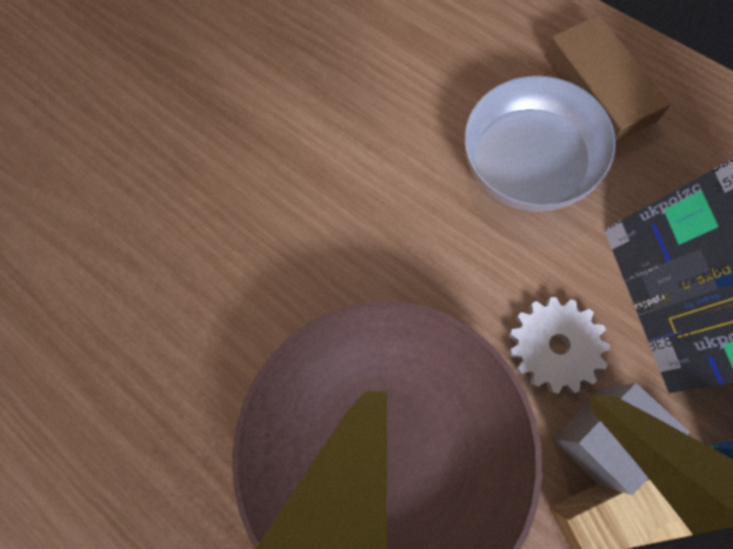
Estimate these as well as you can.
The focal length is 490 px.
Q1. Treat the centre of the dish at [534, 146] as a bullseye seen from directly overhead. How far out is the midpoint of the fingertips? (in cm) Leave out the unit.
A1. 17.1

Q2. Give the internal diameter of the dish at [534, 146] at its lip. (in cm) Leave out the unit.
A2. 8.9

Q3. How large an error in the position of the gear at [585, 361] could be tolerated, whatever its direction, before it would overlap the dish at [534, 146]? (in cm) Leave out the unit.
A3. 5.3

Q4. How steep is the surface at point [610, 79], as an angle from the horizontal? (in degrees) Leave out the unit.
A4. 0

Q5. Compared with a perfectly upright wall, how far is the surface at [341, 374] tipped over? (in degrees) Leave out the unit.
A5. 59

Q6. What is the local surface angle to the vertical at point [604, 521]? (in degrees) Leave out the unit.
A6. 90

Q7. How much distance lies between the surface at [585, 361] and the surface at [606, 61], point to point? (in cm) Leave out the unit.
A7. 19.8

